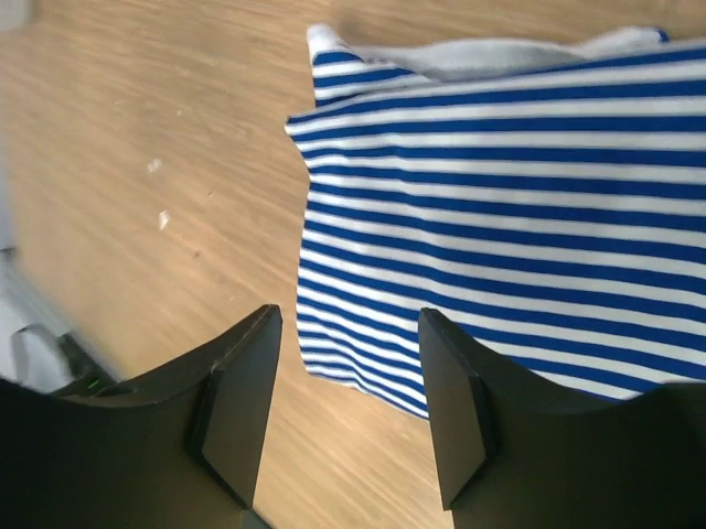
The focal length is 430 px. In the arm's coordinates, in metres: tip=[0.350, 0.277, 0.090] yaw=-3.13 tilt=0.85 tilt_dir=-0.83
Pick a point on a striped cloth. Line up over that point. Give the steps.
Striped cloth: at (527, 204)
Spot straight below the gripper: (423, 278)
Gap right in the picture: about 0.040 m
Gap up in the picture: about 0.037 m
Picture right, in the arm's axes = (cos(yaw), sin(yaw)) = (cos(-3.13), sin(-3.13)) = (-1.000, -0.012)
Picture up, in the arm's axes = (-sin(yaw), cos(yaw)) = (0.012, -1.000)
Move = gap right * picture right + gap up * picture up = 0.040 * (-1.000, -0.012) + 0.037 * (0.012, -1.000) = (-0.040, -0.037) m
Target = tip + move = (0.350, 0.277) + (-0.040, -0.037) = (0.310, 0.240) m
Length of the move = sqrt((-0.040)^2 + (-0.037)^2) = 0.054 m
Lined up already (within 0.02 m)? 0.054 >= 0.02, so no
